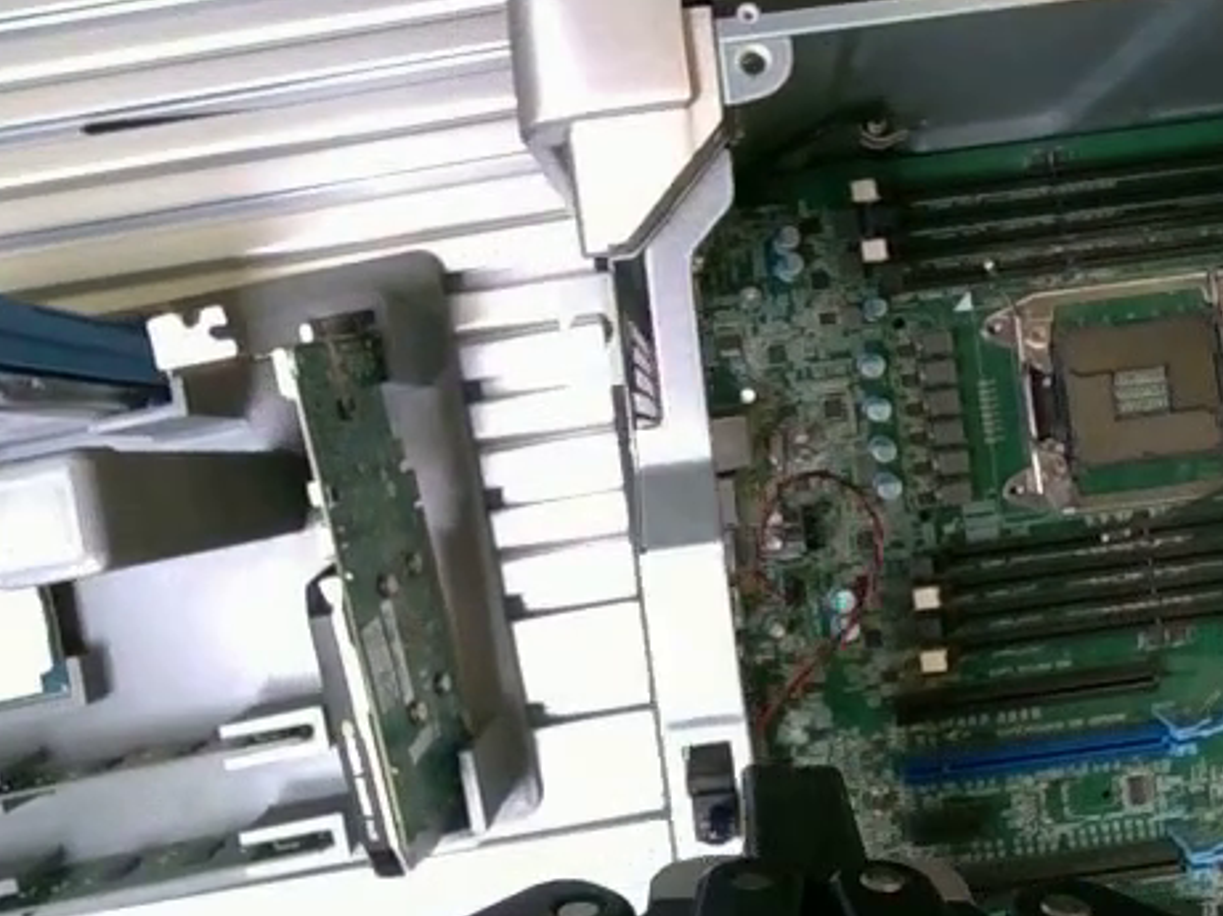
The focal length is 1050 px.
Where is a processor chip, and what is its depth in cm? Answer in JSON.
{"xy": [1142, 383], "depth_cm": 35.8}
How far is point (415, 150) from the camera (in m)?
0.383
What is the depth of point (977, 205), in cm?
36.0
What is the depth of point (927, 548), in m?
0.357
